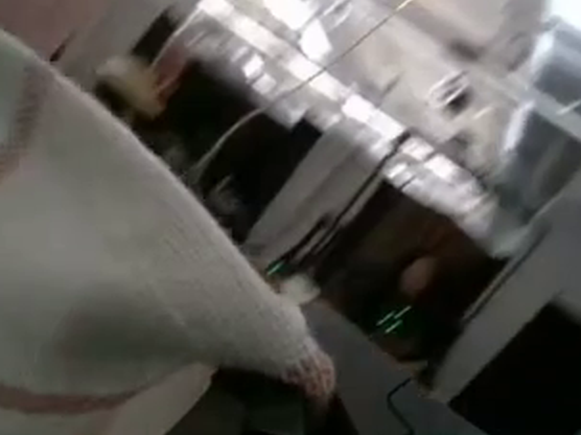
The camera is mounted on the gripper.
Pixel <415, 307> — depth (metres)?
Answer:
Depth: 3.82 meters.
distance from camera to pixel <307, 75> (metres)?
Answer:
Depth: 3.86 meters.
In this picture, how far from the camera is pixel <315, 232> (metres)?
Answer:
3.74 meters or so.
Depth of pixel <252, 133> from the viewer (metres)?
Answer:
It's about 3.73 meters away.
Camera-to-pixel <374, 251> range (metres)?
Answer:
It's about 3.82 meters away.
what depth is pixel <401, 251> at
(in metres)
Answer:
It's about 3.88 meters away.
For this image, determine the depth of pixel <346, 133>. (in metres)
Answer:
I'd say 3.87 meters.
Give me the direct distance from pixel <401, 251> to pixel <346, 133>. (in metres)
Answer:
Estimated: 0.80 meters.
